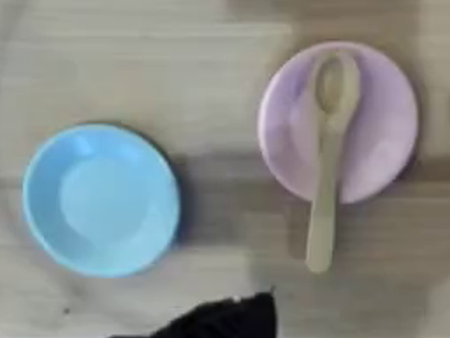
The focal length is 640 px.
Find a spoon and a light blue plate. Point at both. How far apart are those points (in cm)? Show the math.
Spoon: at (331, 90), depth: about 30.5 cm
Light blue plate: at (101, 203), depth: about 33.0 cm
Gap across the image: about 12.7 cm
Depth gap = 33.0 - 30.5 = 2.5 cm
Total distance = sqrt(gap across the image^2 + depth gap^2) = sqrt(12.7^2 + 2.5^2) = 12.9 cm
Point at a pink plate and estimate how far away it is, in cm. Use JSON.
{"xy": [385, 118], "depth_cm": 31.8}
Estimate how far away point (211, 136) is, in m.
0.326
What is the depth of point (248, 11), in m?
0.307
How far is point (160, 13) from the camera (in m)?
0.305
